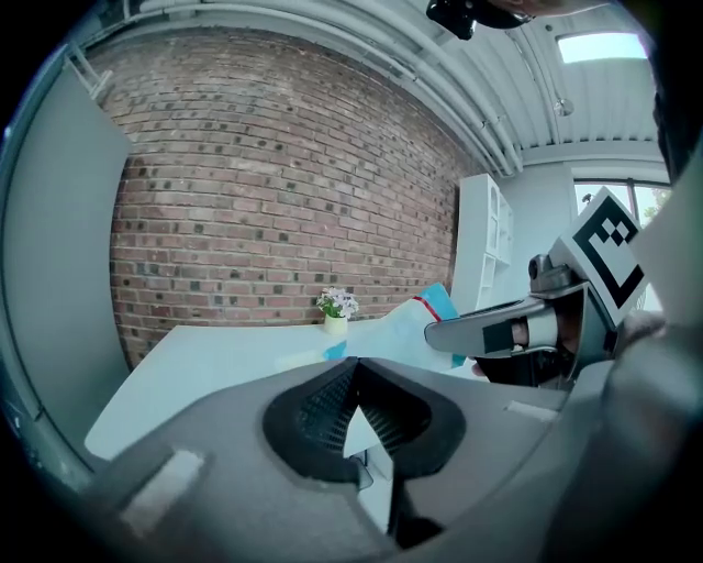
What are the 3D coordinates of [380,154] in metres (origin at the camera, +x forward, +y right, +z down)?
(0.832, 0.158, -0.731)

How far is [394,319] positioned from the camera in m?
0.15

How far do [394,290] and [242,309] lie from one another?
842 millimetres

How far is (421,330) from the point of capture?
148mm

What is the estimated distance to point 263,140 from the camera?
0.54 meters

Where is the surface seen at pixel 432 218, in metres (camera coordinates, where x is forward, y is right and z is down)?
(1.121, 0.582, -0.452)

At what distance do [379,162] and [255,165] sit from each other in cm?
66.0

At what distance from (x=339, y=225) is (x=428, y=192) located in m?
0.77

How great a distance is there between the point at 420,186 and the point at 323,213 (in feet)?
2.44

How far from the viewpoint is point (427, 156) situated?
1.03 m

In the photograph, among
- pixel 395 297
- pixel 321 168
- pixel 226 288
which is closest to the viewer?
pixel 226 288

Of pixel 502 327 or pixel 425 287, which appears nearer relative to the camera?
pixel 502 327

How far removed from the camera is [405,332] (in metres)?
0.15

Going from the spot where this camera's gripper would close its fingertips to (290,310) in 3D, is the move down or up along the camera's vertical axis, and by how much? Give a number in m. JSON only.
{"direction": "down", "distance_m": 0.092}

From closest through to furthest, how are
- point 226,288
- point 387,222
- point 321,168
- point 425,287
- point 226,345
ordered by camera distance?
point 226,345
point 226,288
point 321,168
point 387,222
point 425,287

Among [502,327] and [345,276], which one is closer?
[502,327]

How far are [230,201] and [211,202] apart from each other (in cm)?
7.7

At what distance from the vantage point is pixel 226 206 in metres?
0.54

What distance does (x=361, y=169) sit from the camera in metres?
0.79

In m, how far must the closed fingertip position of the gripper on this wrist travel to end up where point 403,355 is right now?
0.05

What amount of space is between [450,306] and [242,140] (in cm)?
90.9

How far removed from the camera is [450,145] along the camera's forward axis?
117.1 cm

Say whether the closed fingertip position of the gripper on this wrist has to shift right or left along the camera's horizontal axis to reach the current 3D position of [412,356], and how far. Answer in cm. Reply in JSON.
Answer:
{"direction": "right", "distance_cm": 4.7}

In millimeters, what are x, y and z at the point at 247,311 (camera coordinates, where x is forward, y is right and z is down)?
(640, -457, 141)

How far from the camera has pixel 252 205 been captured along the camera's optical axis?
585 millimetres

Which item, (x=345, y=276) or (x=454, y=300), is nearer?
(x=345, y=276)

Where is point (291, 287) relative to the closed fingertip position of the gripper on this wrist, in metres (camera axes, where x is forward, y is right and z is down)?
(0.612, -0.287, -0.016)
